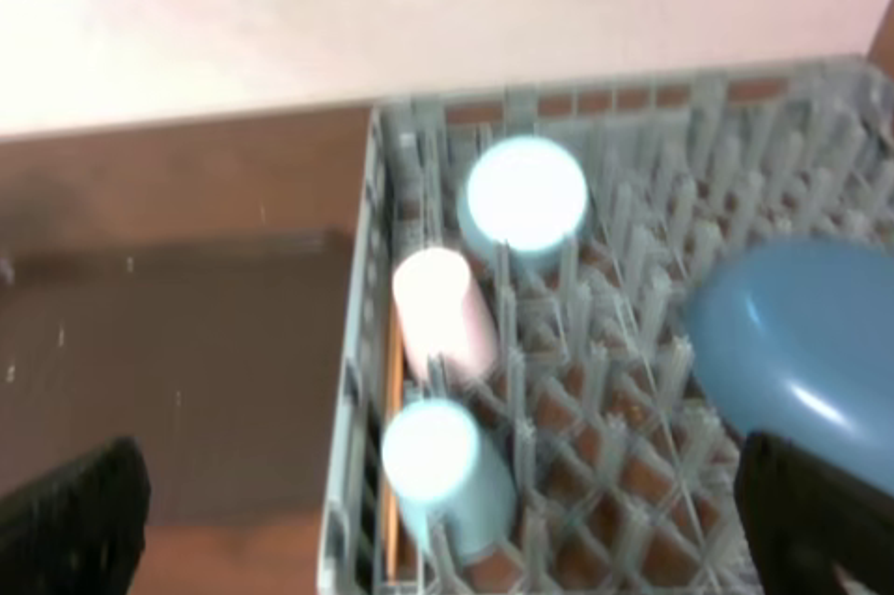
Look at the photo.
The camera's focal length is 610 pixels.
- fingertips → the light blue cup @ x=447, y=472: 23.3 centimetres
